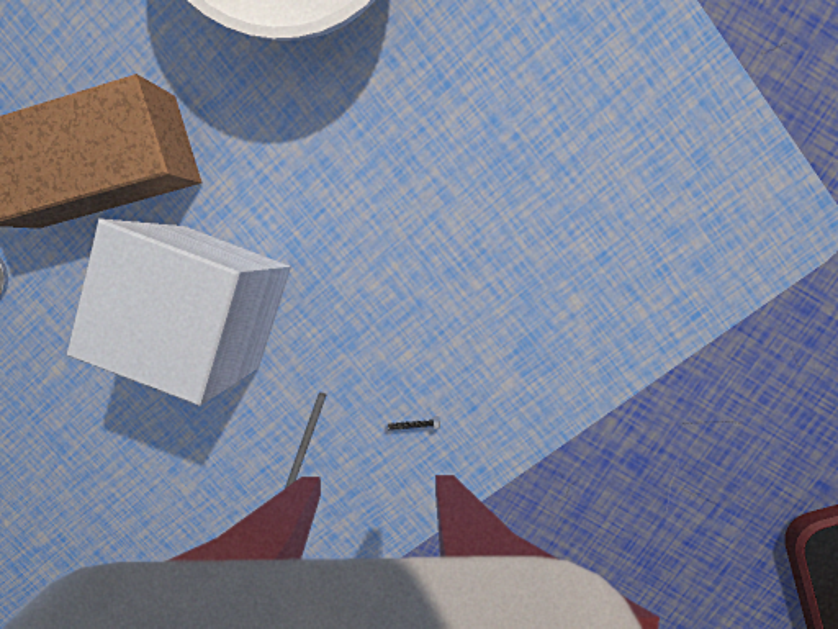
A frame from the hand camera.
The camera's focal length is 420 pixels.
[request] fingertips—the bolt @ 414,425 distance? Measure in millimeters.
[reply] 48 millimeters
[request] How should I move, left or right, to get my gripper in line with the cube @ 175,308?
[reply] left
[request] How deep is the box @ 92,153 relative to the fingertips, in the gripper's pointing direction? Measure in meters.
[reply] 0.039 meters
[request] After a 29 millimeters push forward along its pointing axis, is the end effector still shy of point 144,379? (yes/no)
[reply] no
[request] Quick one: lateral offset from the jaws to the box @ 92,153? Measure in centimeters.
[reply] left 9.2 centimeters
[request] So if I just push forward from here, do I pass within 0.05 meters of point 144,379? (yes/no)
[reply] no
